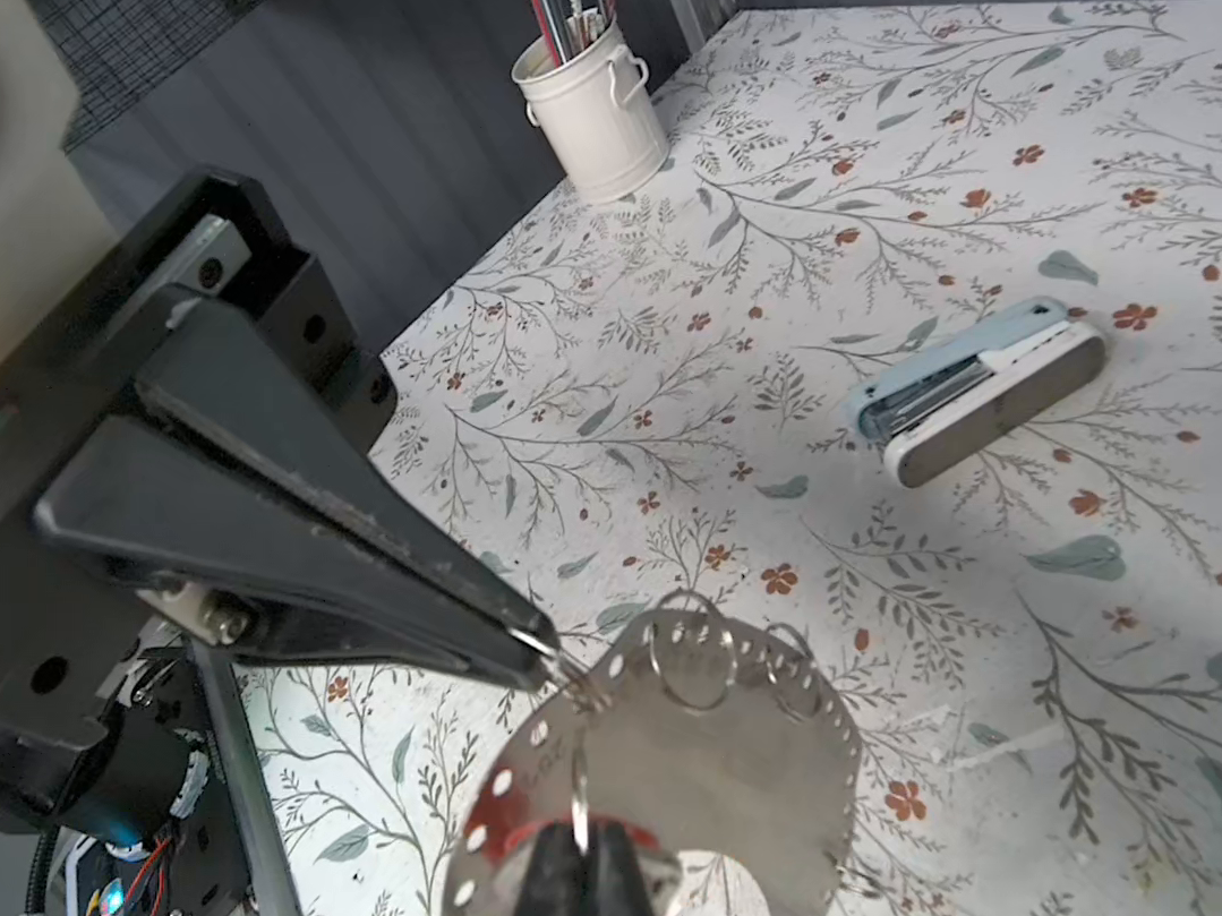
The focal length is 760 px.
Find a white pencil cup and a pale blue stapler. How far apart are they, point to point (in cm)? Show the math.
White pencil cup: pixel (594, 111), depth ≈ 61.3 cm
Pale blue stapler: pixel (987, 394), depth ≈ 33.5 cm
Gap in the image plane ≈ 28.3 cm
Depth gap = 61.3 - 33.5 = 27.8 cm
Total distance = √(gap in the image plane² + depth gap²) = √(28.3² + 27.8²) = 39.7 cm
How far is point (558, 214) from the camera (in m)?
0.696
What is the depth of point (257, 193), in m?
0.158
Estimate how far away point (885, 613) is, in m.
0.327
